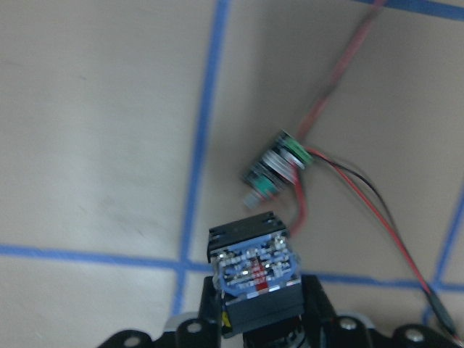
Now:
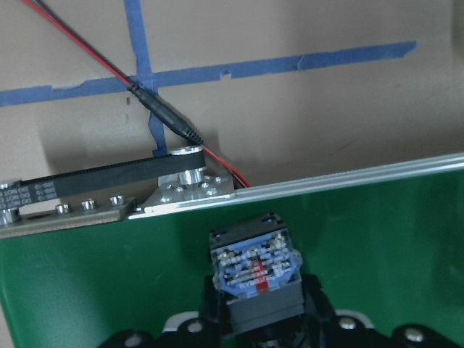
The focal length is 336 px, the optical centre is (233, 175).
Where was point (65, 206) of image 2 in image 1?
hidden
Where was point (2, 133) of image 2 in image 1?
hidden
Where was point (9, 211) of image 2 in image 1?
hidden
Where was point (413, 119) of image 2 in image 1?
out of view
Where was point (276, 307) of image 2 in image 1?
moved
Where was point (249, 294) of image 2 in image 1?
moved
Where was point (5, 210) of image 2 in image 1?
hidden
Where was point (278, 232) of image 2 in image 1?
moved
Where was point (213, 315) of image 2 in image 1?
on the gripper
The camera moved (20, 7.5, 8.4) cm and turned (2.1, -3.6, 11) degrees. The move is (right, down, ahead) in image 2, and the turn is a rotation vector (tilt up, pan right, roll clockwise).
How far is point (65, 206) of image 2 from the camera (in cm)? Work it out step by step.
Same point in image 1: hidden, so can't triangulate
Estimated depth ≈ 17.8 cm
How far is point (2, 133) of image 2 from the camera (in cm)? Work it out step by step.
Same point in image 1: hidden, so can't triangulate
Estimated depth ≈ 22.8 cm
